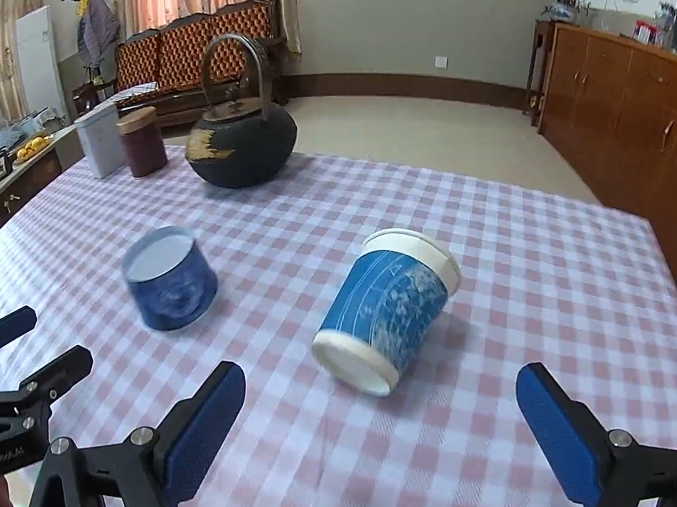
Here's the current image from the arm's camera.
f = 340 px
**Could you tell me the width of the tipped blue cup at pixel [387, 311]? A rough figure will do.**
5 cm

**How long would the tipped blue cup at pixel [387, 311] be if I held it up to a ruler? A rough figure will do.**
10 cm

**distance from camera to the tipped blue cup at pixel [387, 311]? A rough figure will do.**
17 cm

